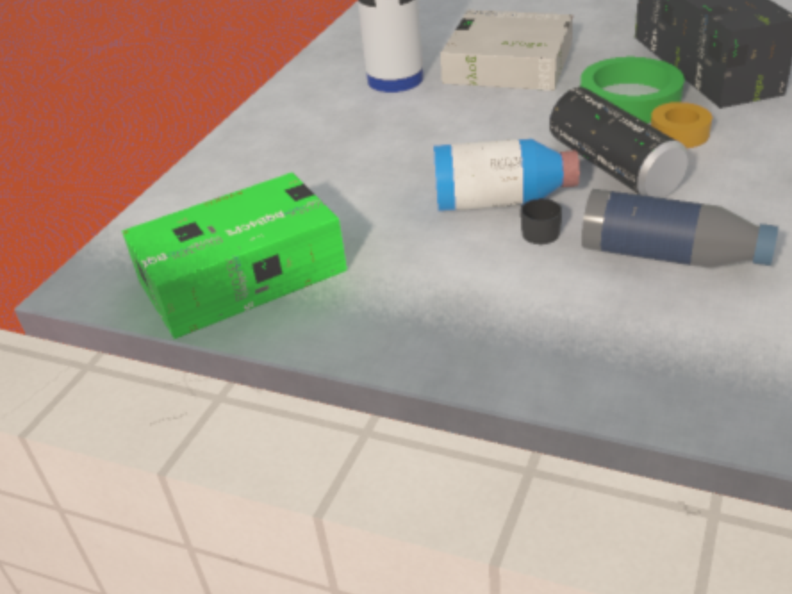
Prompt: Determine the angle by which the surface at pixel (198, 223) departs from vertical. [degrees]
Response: 90 deg

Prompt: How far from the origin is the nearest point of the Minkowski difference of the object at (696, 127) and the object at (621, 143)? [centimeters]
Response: 3.5cm

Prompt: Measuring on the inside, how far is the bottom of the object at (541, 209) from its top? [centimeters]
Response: 2.1cm

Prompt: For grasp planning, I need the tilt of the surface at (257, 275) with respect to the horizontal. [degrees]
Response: 90 deg

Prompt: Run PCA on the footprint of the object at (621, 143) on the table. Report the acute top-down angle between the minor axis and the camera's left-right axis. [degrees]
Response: 24 deg

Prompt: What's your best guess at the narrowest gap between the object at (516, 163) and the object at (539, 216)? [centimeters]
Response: 0.9cm

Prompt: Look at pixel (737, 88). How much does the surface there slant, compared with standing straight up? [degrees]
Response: 0 deg

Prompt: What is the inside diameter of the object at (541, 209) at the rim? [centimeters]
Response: 3.0cm

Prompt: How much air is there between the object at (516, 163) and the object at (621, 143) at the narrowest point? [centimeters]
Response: 2.3cm

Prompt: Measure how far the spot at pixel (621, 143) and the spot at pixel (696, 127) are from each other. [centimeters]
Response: 10.8cm

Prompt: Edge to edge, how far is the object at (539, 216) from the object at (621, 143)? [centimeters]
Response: 7.0cm

